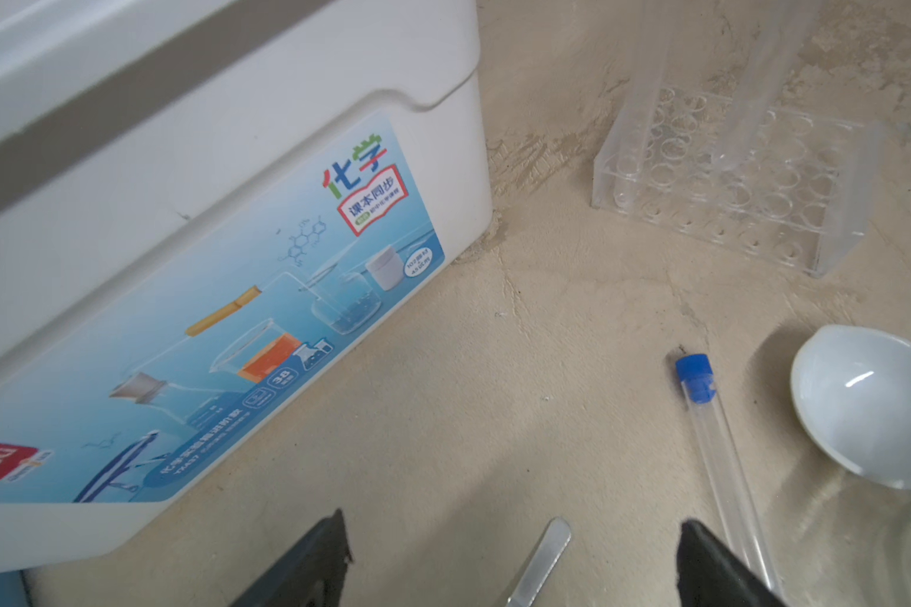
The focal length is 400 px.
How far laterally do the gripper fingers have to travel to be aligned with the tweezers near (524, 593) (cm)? Right: 0.8 cm.
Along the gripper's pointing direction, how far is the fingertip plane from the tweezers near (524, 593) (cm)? Approx. 4.2 cm.
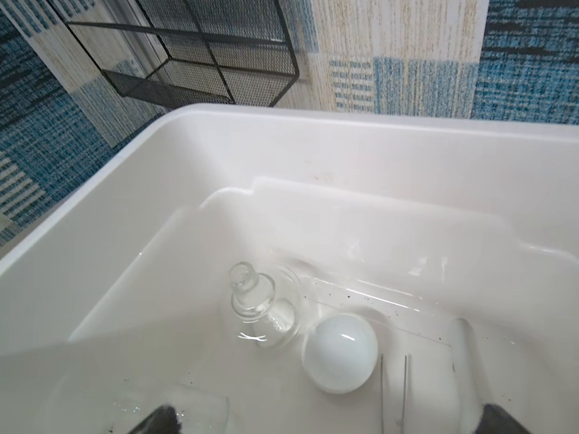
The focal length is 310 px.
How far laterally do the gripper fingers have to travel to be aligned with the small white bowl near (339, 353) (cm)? Right: 1.1 cm.
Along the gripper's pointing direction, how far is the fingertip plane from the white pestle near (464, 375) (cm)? Approx. 12.0 cm.
